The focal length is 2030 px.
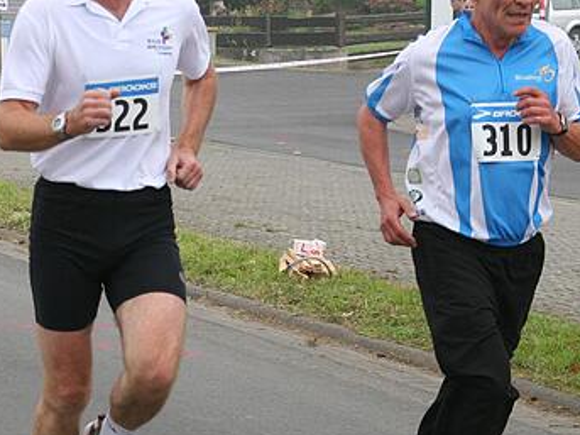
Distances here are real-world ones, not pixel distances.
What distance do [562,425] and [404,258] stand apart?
480 centimetres

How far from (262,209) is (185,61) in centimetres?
1065

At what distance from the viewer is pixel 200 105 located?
5983 mm

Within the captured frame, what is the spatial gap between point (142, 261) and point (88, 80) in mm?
524

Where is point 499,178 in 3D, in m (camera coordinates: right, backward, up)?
(0.60, -5.80, 0.11)

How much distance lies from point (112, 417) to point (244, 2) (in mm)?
46186

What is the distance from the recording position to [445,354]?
576cm

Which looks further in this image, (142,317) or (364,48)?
(364,48)

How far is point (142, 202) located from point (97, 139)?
221mm

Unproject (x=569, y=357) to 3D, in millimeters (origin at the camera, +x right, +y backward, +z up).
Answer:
(1302, -9531, -656)

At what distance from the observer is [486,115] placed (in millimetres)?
5813

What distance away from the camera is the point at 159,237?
567 centimetres

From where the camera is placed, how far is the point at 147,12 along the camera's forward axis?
222 inches

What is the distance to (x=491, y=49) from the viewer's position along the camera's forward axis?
590 centimetres

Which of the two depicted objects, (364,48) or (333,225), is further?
(364,48)

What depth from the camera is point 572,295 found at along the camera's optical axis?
465 inches

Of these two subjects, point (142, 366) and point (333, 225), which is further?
point (333, 225)

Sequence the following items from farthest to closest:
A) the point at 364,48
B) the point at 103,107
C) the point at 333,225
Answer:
the point at 364,48
the point at 333,225
the point at 103,107

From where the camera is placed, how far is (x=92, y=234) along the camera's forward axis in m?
5.58

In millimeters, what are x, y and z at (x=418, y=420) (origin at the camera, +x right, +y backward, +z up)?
(531, -8410, -839)

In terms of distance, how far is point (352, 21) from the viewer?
156ft

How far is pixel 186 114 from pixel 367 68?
115ft

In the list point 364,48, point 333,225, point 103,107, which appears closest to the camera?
point 103,107
